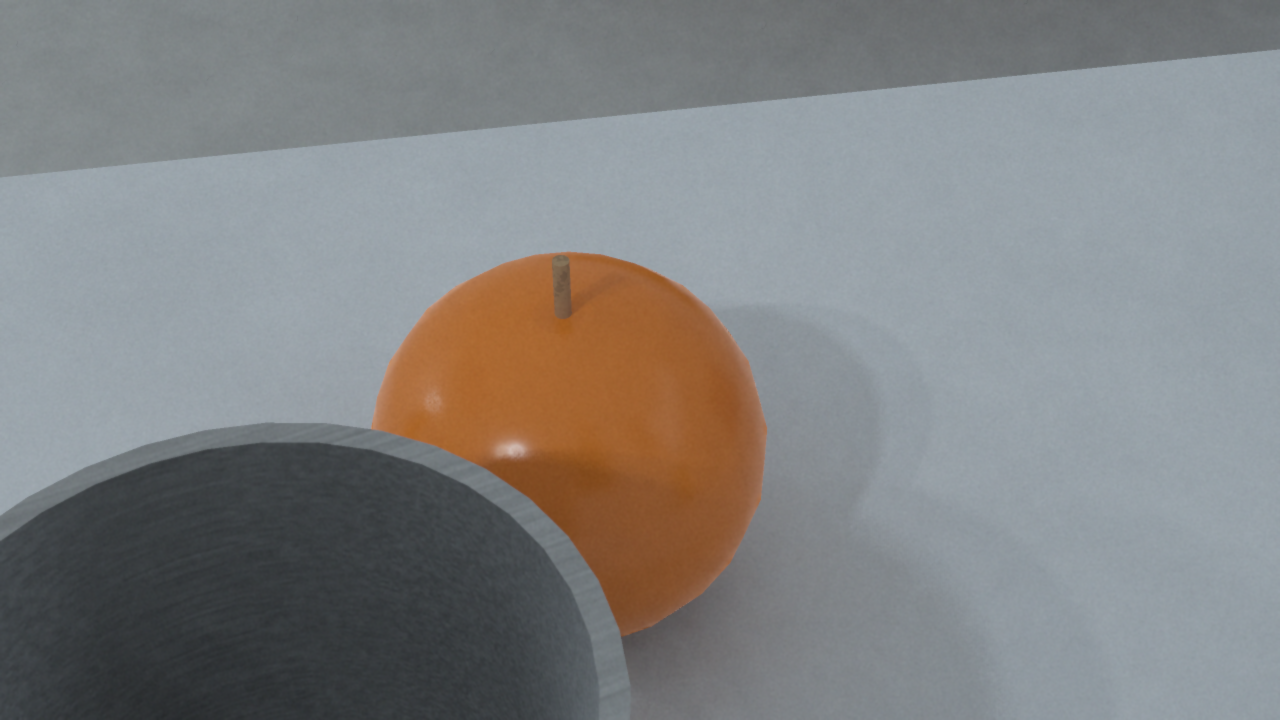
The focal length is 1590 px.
Pixel (773, 443) to pixel (742, 511), how far? [centimetres] 5.4 centimetres
Next, the distance between pixel (719, 476) and pixel (1030, 20). [centimetres] 137.9 centimetres
Pixel (318, 470) is how far from the camera? [centimetres] 17.9 centimetres
From the camera, how far is pixel (719, 476)? [centimetres] 23.1 centimetres
Which is further into the scene, pixel (742, 511) or pixel (773, 443)? pixel (773, 443)
